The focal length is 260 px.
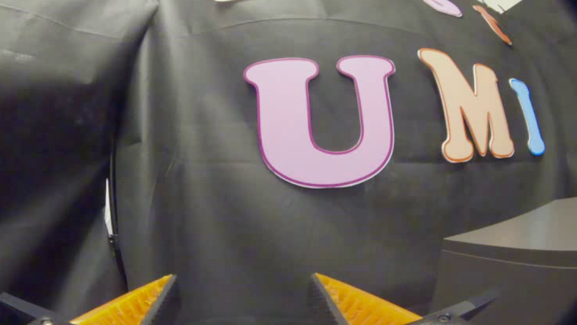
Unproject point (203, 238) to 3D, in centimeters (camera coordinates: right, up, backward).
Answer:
(-11.6, -12.1, -32.7)

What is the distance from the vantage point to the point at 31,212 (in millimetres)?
200

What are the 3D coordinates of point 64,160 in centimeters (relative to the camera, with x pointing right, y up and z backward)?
(-31.6, 0.9, -26.5)

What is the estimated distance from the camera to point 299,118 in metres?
0.374

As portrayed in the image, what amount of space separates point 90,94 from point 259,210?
33.4 cm

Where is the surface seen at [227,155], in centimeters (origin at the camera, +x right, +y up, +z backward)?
(-8.6, 1.2, -35.9)

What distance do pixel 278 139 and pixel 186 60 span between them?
0.229 m

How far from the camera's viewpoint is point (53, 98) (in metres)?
0.233

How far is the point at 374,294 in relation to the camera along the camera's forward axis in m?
0.325

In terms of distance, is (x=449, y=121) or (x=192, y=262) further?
(x=449, y=121)

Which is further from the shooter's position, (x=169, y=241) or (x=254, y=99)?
(x=254, y=99)

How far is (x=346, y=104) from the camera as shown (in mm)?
384

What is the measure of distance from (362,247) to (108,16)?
2.034ft

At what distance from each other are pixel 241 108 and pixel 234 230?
20.6cm

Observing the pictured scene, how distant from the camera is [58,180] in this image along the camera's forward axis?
0.254 m

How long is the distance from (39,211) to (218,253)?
267mm

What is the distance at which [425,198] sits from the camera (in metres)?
0.360

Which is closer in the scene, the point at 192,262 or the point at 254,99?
the point at 192,262

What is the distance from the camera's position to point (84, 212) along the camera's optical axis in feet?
0.974

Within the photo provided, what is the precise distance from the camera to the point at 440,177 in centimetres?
36.7

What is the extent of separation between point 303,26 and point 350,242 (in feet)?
1.366
